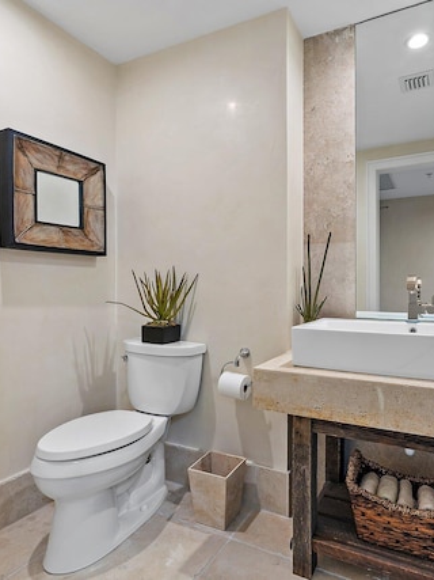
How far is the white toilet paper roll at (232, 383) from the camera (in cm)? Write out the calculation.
Edges: (217, 385), (251, 385)
Physical span ≈ 16.0 cm
Span in the image = 251 - 217 = 34 px
Focal length ≈ 360 px
Depth = focal length × physical span / span in the image = 360 × 16.0 / 34 = 169.4 cm
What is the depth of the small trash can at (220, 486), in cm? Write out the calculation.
Edges: (219, 451), (219, 530)
Physical span ≈ 35.7 cm
Span in the image = 530 - 451 = 79 px
Depth = focal length × physical span / span in the image = 360 × 35.7 / 79 = 162.7 cm
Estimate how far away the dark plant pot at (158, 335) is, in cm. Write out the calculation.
Edges: (141, 334), (181, 334)
Physical span ≈ 20.5 cm
Span in the image = 181 - 141 = 40 px
Depth = focal length × physical span / span in the image = 360 × 20.5 / 40 = 184.5 cm
